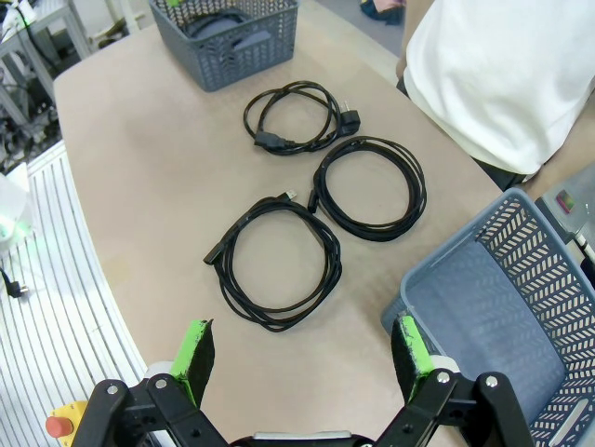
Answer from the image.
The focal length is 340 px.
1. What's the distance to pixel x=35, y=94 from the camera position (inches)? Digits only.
59.6
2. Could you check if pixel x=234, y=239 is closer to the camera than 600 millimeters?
Yes.
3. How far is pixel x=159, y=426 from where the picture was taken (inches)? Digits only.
3.4
